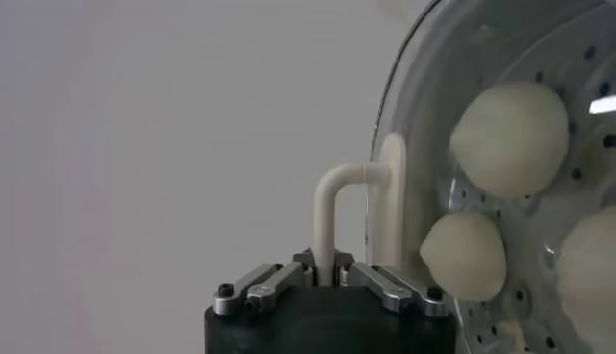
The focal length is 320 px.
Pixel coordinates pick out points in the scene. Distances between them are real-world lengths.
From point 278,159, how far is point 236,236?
0.139 meters

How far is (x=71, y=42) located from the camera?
0.492 m

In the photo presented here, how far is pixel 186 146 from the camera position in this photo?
0.498m

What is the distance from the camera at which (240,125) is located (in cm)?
50.5

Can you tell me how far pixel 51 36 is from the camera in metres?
0.490

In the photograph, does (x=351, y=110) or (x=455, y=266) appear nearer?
(x=455, y=266)

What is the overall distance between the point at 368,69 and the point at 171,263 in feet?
1.455

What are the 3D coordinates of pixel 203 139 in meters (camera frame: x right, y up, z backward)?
(-0.165, 0.068, -0.500)

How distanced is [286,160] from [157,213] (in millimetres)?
218

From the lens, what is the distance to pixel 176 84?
1.642ft

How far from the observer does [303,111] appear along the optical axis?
1.688ft

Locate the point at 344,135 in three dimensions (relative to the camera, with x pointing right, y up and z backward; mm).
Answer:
(59, 77, -519)

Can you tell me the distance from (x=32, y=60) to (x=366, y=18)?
0.533 metres

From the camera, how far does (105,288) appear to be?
48.8 centimetres

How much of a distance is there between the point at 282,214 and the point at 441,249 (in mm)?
306

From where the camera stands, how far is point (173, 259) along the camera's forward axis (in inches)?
19.49

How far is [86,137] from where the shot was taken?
492 millimetres

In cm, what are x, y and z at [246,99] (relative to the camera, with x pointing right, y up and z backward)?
(-9.8, 13.2, -50.7)

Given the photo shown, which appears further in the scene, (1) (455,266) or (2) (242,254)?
(2) (242,254)

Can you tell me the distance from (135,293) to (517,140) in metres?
0.536
